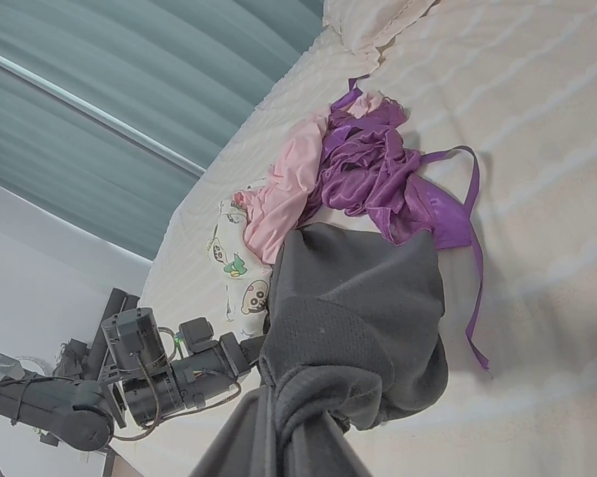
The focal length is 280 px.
Q1. For the log: distance between point (109, 285) and point (131, 58)?
[a] 13.0 ft
[b] 4.1 ft
[c] 7.3 ft
A1. [c]

Q2. For the log: distance between point (508, 393) and point (331, 175)?
[a] 1.0 ft
[b] 0.6 ft
A2. [a]

Q3. For the log: distance between point (25, 142) and point (142, 144)?
[a] 3.8 ft
[b] 1.9 ft
A3. [a]

Q4. What's the range from the camera to point (131, 58)?
[a] 4.2 ft
[b] 7.5 ft
[c] 13.4 ft
[d] 2.4 ft
A4. [a]

Q5. Along the viewing direction, how far away is point (109, 285)?
[a] 22.5 ft
[b] 8.3 ft
[c] 5.0 ft
[d] 13.7 ft
A5. [b]

Q6. How far does the camera sit from point (25, 142)?
[a] 5.3 ft
[b] 52.1 ft
[c] 11.4 ft
[d] 24.4 ft
A6. [a]

